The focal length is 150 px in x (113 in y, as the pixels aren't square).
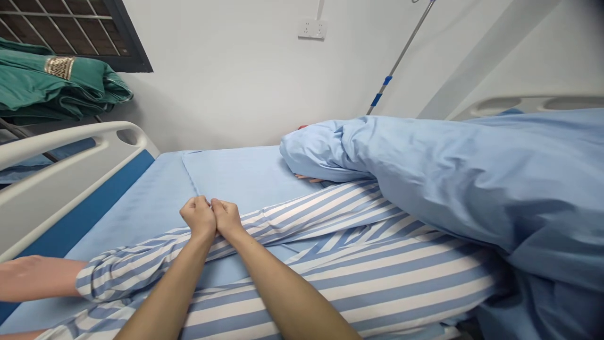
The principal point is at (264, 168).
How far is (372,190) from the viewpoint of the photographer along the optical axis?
420 mm

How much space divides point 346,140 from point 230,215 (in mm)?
408

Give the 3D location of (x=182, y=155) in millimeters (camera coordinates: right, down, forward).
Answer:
(-433, -95, 776)

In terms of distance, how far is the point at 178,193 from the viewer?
0.53m

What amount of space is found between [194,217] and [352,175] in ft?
1.58

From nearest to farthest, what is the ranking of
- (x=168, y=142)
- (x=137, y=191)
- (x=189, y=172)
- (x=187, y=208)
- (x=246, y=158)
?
1. (x=187, y=208)
2. (x=137, y=191)
3. (x=189, y=172)
4. (x=246, y=158)
5. (x=168, y=142)

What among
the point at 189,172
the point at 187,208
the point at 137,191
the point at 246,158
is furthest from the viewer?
the point at 246,158

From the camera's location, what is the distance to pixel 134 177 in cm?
60.1

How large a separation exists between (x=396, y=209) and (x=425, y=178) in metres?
0.14

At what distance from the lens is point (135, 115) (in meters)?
1.03

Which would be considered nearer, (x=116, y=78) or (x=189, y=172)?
(x=189, y=172)

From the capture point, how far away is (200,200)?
0.30 m

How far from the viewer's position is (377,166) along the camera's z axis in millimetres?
341

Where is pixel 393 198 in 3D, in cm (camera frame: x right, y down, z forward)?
(30.7, 9.1, 34.7)

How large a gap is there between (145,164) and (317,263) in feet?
2.69

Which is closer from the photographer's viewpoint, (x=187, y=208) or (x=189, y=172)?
(x=187, y=208)

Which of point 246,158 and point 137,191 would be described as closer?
point 137,191

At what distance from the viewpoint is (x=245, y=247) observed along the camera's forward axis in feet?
0.84

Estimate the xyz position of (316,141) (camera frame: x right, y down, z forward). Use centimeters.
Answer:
(17.1, -12.2, 48.1)

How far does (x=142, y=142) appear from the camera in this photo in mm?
690

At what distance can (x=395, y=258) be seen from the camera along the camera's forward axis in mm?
268

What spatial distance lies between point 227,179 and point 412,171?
550mm

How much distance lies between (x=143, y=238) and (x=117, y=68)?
1.17 m
